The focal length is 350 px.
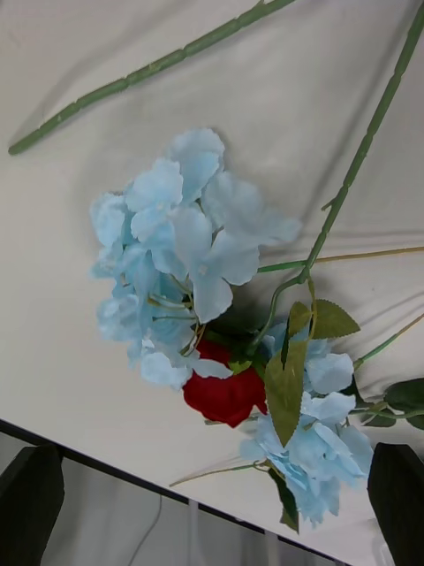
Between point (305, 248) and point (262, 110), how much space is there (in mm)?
109

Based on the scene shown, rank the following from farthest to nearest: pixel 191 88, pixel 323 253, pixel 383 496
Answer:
pixel 323 253 > pixel 191 88 > pixel 383 496

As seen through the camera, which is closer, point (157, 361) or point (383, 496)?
point (383, 496)

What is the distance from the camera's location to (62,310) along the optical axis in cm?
31.2

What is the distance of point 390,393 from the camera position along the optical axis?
0.392 metres

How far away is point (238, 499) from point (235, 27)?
2.198ft

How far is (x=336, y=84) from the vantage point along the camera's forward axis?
20.1 centimetres

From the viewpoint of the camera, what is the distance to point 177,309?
0.226 m

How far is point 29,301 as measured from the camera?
0.996 feet

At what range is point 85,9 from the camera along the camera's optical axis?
0.580 ft

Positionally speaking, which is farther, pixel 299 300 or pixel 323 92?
pixel 299 300

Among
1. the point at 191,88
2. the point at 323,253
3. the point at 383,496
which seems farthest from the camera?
the point at 323,253

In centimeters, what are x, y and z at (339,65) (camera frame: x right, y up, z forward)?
(7.5, 12.4, 19.5)

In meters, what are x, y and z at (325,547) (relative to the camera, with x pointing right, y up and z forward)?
(0.282, -0.629, 0.818)

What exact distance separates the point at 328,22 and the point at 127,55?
109 millimetres

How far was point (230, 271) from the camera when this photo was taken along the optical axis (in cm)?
20.1

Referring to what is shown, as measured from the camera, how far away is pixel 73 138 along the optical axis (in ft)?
0.713

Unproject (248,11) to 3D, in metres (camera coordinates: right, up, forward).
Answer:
(0.021, 0.142, 0.179)

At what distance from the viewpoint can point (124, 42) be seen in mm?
186

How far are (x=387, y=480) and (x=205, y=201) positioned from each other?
0.168 m

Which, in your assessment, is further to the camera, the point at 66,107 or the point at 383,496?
the point at 66,107

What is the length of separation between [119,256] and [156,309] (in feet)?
0.133

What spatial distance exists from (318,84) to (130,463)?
1.722 feet
